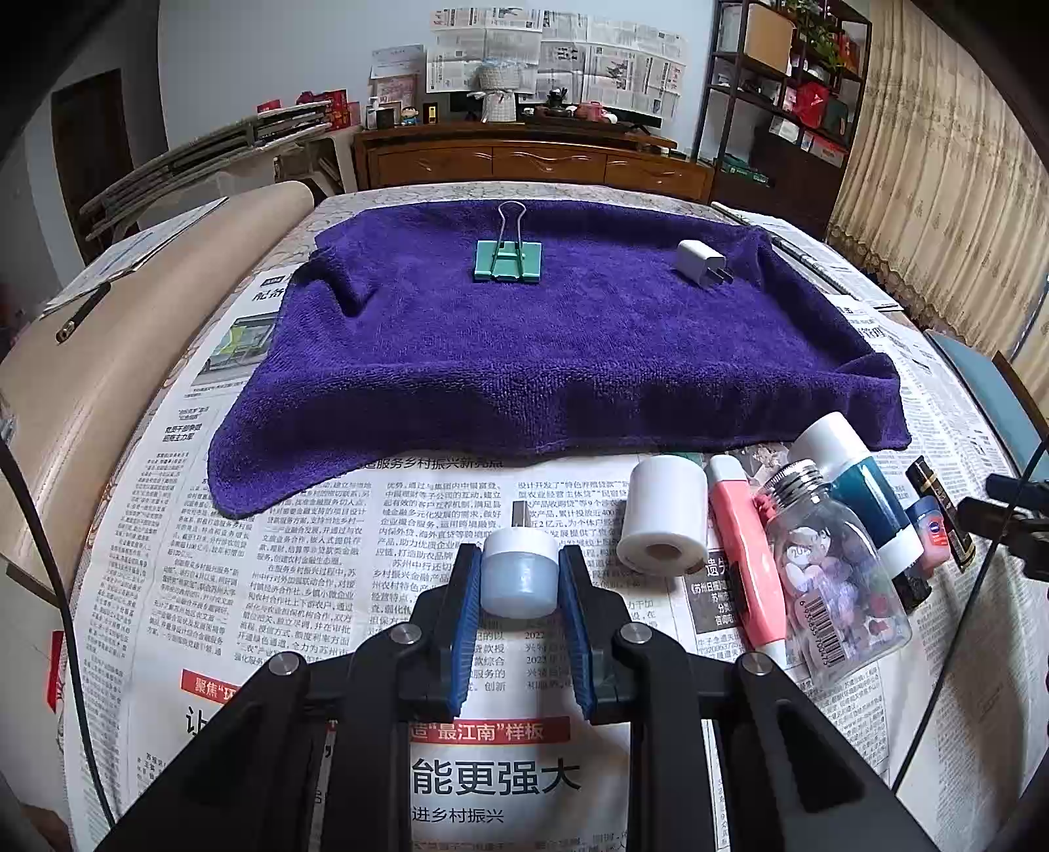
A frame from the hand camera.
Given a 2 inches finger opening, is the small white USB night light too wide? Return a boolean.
False

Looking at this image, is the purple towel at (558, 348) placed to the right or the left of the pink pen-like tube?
Left

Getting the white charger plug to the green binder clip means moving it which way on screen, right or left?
Left

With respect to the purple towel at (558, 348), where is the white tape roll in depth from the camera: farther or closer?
Closer

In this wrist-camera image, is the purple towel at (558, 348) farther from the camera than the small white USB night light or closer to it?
Farther

